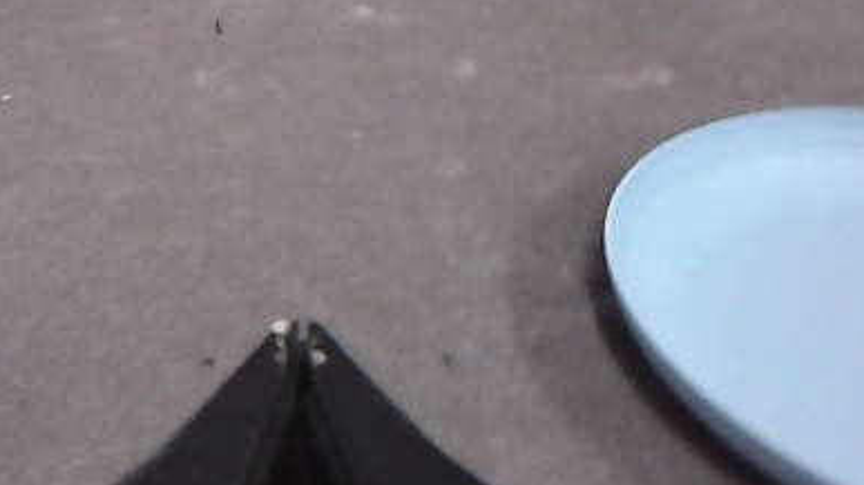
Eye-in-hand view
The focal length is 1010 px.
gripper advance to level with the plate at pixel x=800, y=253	19.3cm.
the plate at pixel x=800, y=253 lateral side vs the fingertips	Right.
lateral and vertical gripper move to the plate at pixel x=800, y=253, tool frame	Right: 16.8cm and down: 7.9cm.
